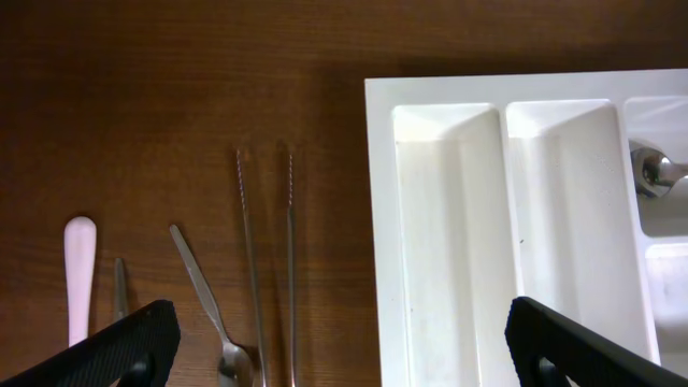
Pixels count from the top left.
the spoon @ (658, 173) left-right relation to gripper ... right
the thin utensil @ (242, 191) approach depth from the fingertips (millimeters) ... 176
fingertip plane to the spoon @ (658, 173) (millimeters) ... 176
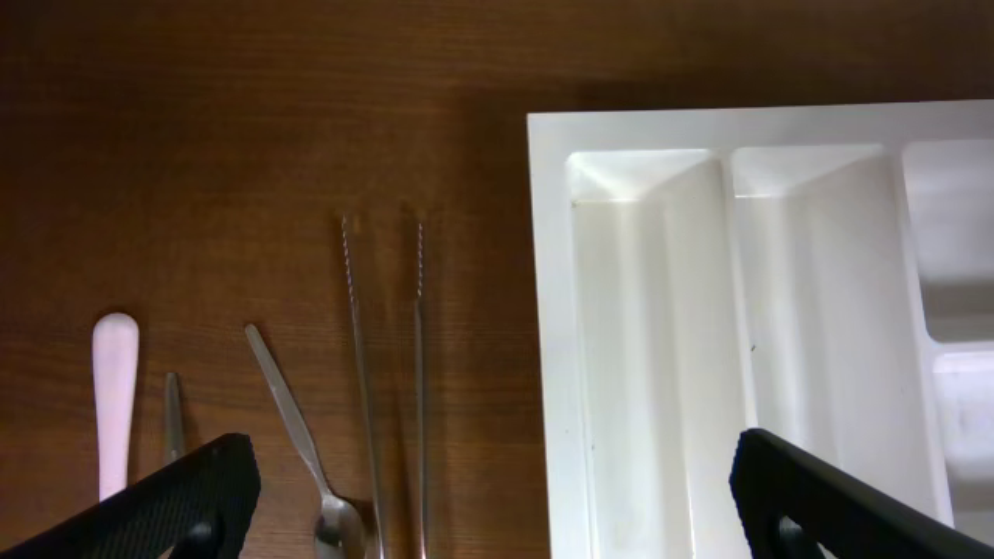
the thin utensil @ (353, 303) left-right relation to gripper ... left
the thin utensil @ (353, 303) approach depth from the fingertips (millimeters) ... 168
fingertip plane to the spoon @ (339, 530) (millimeters) ... 103
